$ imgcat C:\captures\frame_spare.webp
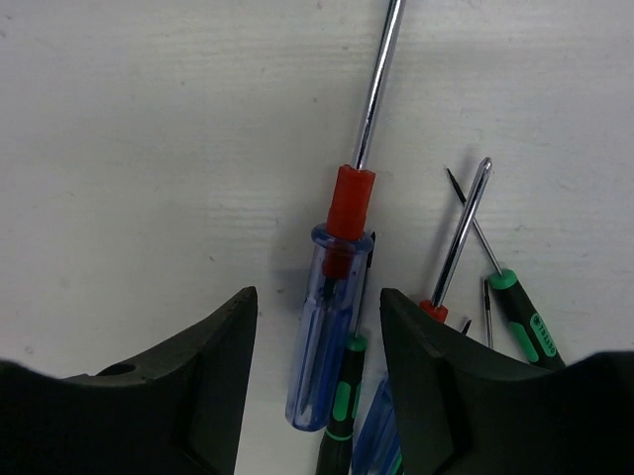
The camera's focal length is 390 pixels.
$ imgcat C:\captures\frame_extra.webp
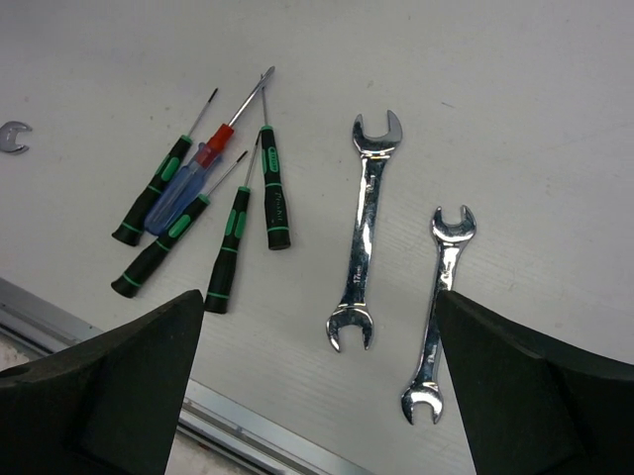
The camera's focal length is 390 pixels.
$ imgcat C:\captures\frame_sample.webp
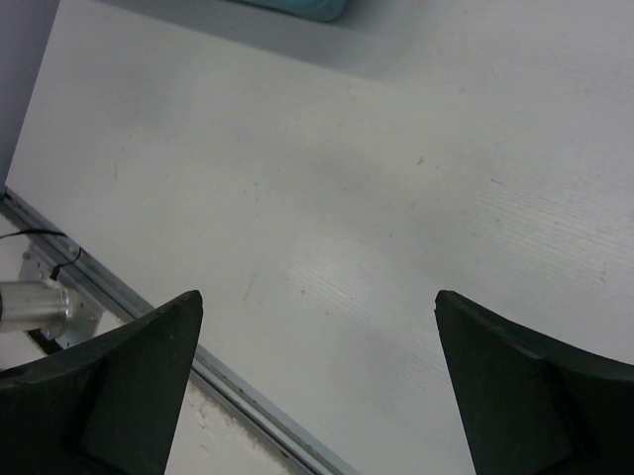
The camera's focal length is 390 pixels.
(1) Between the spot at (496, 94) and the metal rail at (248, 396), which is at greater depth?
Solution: The metal rail at (248, 396).
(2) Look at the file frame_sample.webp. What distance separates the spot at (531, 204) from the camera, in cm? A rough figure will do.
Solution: 29 cm.
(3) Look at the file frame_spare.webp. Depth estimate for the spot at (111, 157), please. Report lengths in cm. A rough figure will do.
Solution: 16 cm.
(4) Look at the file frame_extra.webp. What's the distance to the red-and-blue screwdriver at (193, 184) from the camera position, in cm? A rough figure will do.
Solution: 30 cm.
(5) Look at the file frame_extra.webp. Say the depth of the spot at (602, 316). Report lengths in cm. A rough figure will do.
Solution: 27 cm.
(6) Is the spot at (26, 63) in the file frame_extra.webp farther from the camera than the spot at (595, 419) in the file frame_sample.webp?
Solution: Yes.
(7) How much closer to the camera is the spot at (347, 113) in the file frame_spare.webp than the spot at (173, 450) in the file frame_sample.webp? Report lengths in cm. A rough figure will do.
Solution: 29 cm.
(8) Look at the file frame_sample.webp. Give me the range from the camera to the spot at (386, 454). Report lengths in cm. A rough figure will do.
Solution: 33 cm.
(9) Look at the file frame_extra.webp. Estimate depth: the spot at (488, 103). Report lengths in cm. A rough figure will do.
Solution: 30 cm.
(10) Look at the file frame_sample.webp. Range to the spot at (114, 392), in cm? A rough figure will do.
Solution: 9 cm.
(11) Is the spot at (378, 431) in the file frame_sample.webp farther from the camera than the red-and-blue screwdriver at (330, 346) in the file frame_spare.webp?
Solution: Yes.
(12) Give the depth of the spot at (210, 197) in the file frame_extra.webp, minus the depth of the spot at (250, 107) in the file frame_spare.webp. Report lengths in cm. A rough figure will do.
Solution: 16 cm.
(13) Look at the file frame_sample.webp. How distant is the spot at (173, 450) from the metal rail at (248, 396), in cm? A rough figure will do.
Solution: 12 cm.
